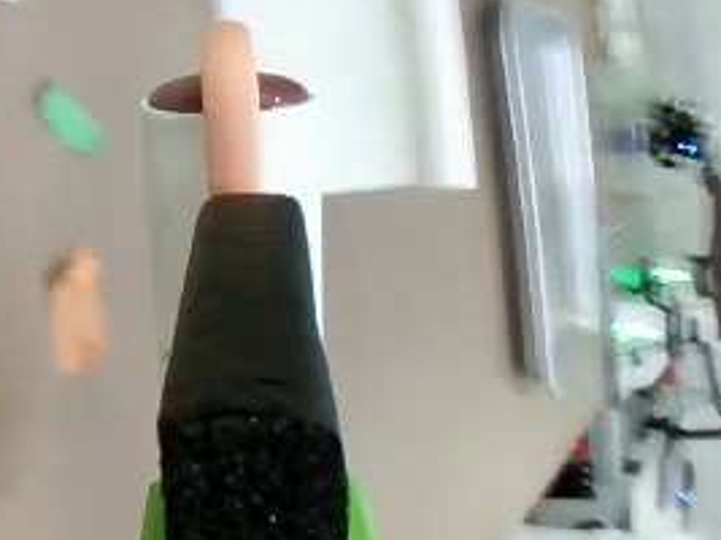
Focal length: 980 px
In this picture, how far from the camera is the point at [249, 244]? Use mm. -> Around 142mm.
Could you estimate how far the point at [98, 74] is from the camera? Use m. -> Around 0.360m.
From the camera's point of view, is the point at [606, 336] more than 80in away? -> No.
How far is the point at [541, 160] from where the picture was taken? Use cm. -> Around 98.8cm.
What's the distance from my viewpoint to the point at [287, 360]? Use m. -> Around 0.113m.
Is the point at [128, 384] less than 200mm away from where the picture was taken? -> No.
